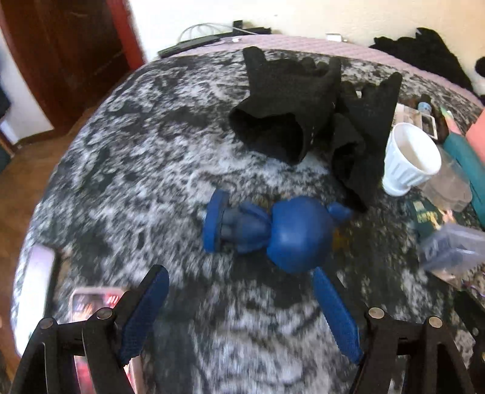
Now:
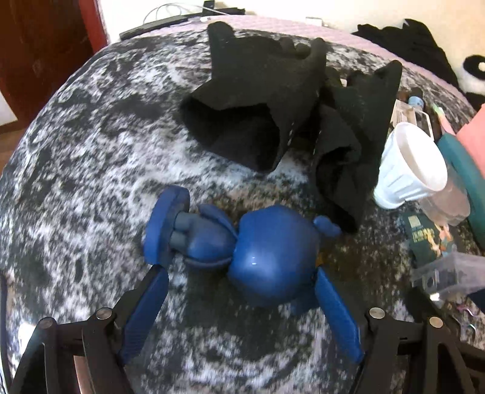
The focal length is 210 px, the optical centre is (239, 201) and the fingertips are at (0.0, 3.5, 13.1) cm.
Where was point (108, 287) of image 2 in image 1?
[167, 252]
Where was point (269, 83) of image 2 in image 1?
[296, 99]
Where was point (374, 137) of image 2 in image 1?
[378, 135]
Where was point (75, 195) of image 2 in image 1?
[138, 184]
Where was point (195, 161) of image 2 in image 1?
[240, 158]
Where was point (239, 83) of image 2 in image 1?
[271, 98]
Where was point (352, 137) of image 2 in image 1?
[357, 135]
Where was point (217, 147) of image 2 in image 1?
[257, 146]
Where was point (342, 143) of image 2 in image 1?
[349, 140]
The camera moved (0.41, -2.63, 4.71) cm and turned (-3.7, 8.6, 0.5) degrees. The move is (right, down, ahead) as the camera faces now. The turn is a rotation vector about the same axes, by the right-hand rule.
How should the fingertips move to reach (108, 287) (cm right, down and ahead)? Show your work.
Match in image 1: (167, 252)
Lens distortion: too large to triangulate
Estimated depth ≈ 11.9 cm
Right of the camera ≈ -9.4 cm
Down from the camera ≈ 6.2 cm
Offset = (right, down, depth) - fingertips = (-9.4, 6.2, 11.9) - (0.0, 3.5, 13.1) = (-9.4, 2.7, -1.2) cm
Between the fingers? no
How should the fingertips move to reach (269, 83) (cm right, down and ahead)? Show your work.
Match in image 1: (296, 99)
Lens distortion: too large to triangulate
Estimated depth ≈ 14.0 cm
Right of the camera ≈ 2.3 cm
Down from the camera ≈ -8.9 cm
Offset = (right, down, depth) - fingertips = (2.3, -8.9, 14.0) - (0.0, 3.5, 13.1) = (2.3, -12.4, 0.9) cm
Between the fingers? no
